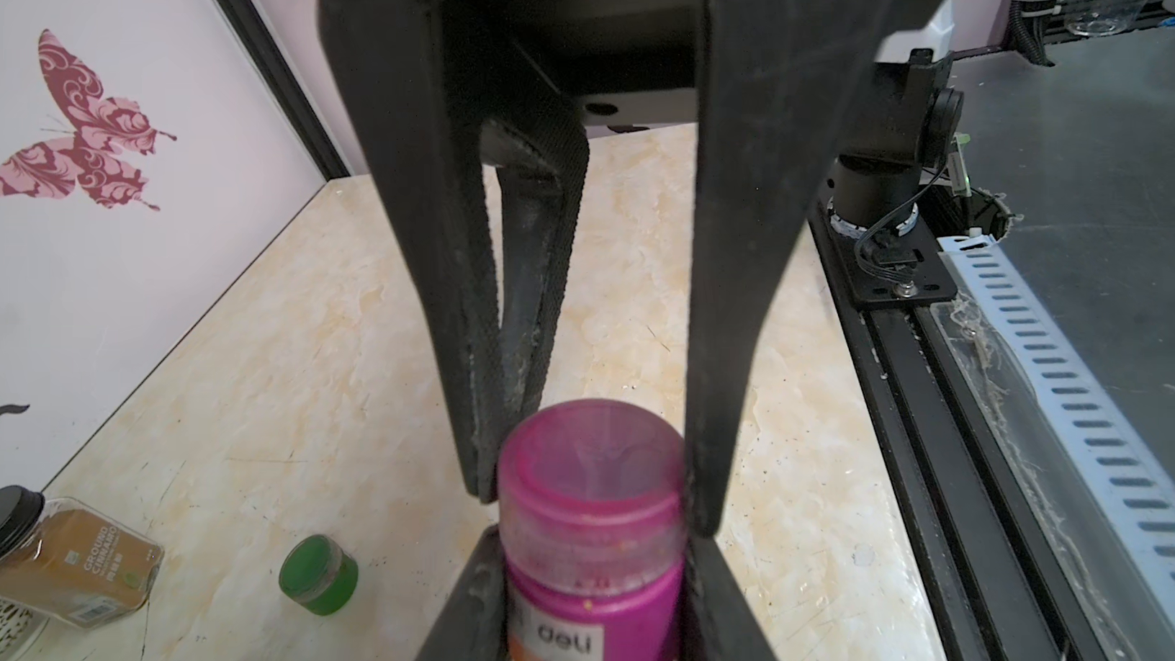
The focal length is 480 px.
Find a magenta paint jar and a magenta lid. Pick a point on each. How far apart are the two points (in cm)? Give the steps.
Magenta paint jar: pixel (592, 528), depth ≈ 7.0 cm
Magenta lid: pixel (592, 463), depth ≈ 8.0 cm
Offset in the image plane ≈ 0.5 cm
Depth offset = 8.0 - 7.0 = 1.0 cm
Total distance = sqrt(offset in the image plane^2 + depth offset^2) = sqrt(0.5^2 + 1.0^2) = 1.1 cm
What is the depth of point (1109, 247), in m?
0.369
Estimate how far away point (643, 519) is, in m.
0.071
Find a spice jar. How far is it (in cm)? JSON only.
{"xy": [40, 553], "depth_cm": 29.1}
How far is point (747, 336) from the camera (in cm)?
6.7
